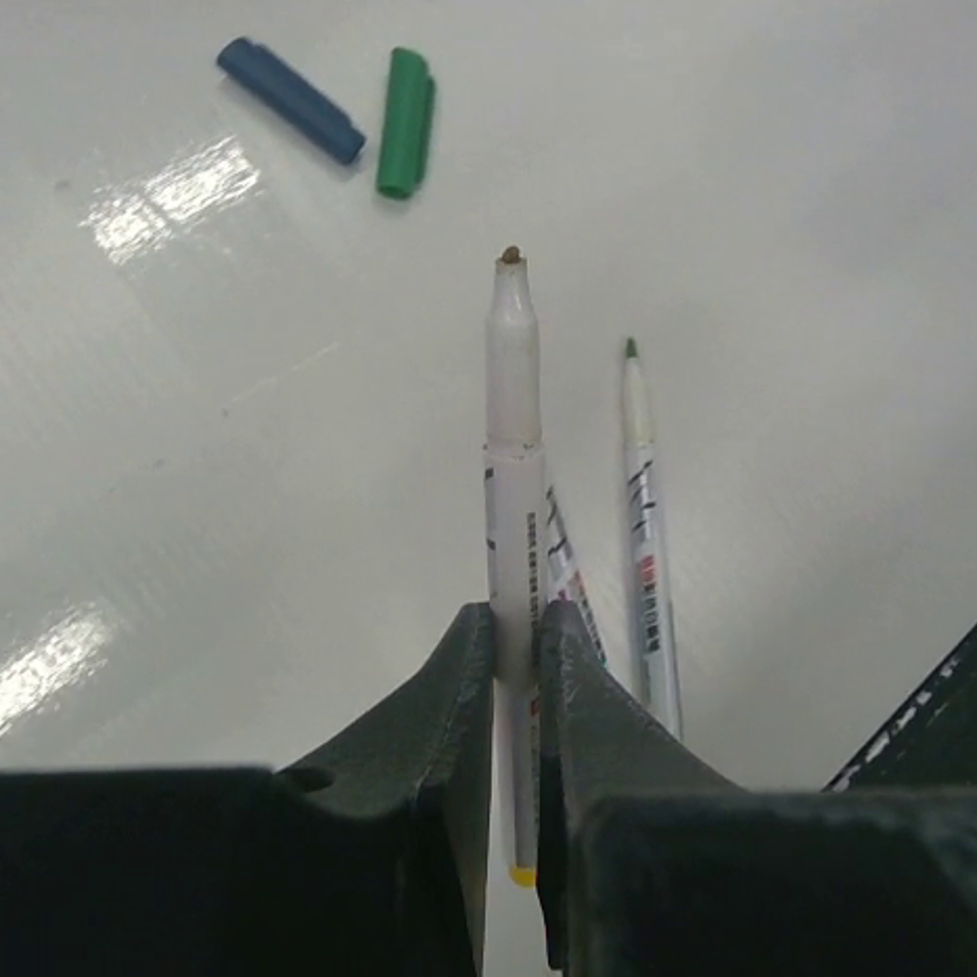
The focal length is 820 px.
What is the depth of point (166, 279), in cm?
21.8
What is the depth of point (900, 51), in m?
0.311
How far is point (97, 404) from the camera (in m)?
0.211
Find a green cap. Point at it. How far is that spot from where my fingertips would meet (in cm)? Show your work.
Where the fingertips would meet: pixel (522, 619), depth ≈ 14.8 cm
Green cap: pixel (411, 99), depth ≈ 23.5 cm
Ahead = object depth - fingertip depth = 23.5 - 14.8 = 8.7 cm
Right of the fingertips ≈ -3.7 cm
Down from the fingertips ≈ -13.6 cm
Total distance = √(ahead² + right² + down²) = √(8.7² + (-3.7)² + (-13.6)²) = 16.6 cm
